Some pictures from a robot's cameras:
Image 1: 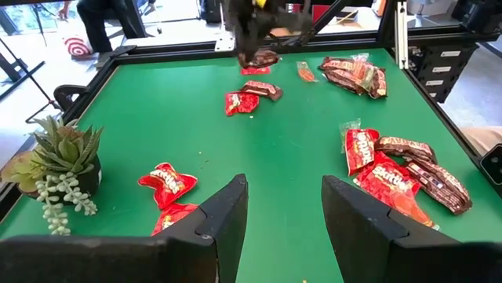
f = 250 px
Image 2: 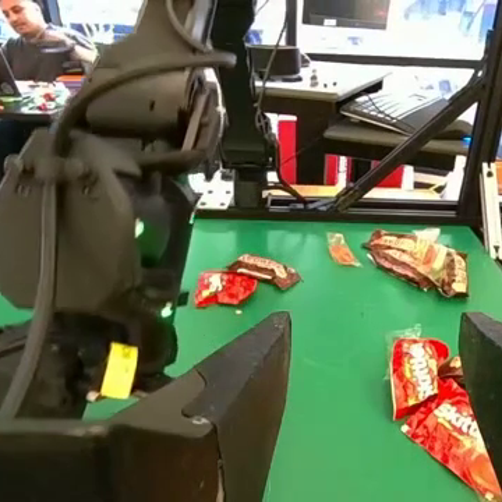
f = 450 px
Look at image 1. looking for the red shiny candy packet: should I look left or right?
left
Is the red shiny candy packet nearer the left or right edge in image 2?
right
